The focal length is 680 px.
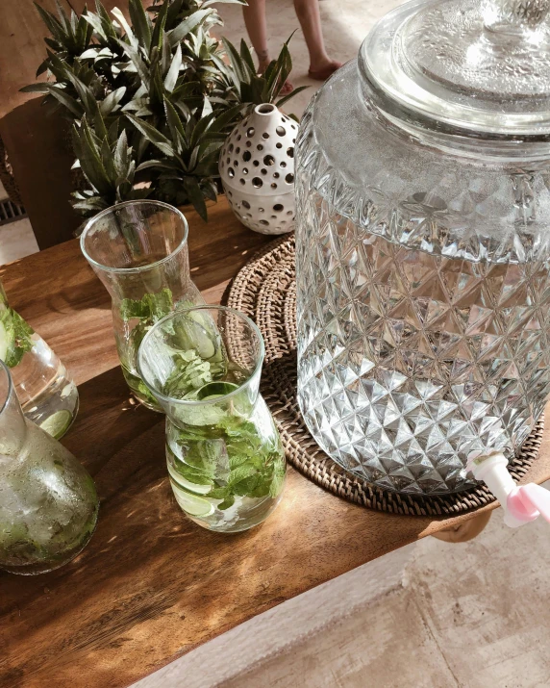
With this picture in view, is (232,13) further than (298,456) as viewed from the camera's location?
Yes

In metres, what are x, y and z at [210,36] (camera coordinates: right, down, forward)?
(-0.09, -0.41, 0.90)

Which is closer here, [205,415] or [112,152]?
[205,415]

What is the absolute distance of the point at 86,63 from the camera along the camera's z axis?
0.75 meters

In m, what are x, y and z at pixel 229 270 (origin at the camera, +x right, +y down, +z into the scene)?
(-0.04, -0.07, 0.61)

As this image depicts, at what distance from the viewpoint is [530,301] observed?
36 cm

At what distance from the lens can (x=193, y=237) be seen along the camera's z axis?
2.10 feet

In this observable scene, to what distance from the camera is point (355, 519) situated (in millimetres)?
457

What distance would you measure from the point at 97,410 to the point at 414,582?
1.81 ft

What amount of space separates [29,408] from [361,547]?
0.84ft

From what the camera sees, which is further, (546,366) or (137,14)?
(137,14)

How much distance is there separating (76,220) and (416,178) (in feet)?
1.96

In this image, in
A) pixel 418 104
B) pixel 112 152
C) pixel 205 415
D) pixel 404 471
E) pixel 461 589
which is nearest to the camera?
pixel 418 104

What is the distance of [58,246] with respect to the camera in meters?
0.63

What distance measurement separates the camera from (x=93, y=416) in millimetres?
518

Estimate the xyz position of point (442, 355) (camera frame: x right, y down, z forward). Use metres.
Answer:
(0.10, 0.01, 0.39)

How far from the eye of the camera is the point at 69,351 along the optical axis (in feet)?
1.84

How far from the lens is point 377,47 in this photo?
0.33 metres

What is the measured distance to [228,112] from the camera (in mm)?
651

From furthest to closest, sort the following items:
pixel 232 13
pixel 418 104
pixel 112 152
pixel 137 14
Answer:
pixel 232 13 → pixel 137 14 → pixel 112 152 → pixel 418 104

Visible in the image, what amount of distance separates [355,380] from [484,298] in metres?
0.11

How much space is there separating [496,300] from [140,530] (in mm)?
276

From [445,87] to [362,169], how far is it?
0.06 metres
